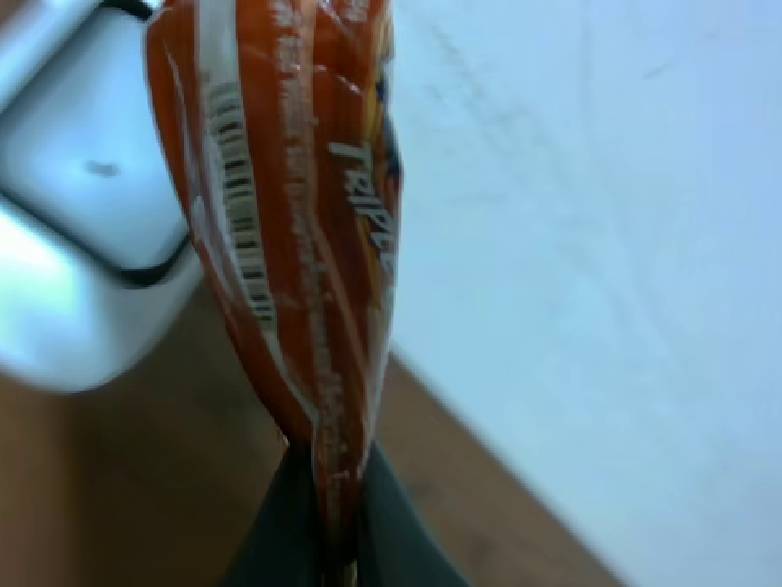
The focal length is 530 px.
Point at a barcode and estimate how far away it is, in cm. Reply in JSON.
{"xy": [225, 116], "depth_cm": 6.9}
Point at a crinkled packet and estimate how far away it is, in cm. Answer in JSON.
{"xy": [269, 67], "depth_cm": 6.7}
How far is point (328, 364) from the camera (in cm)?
7.4
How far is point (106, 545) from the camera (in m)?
0.205
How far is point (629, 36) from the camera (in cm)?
18.0
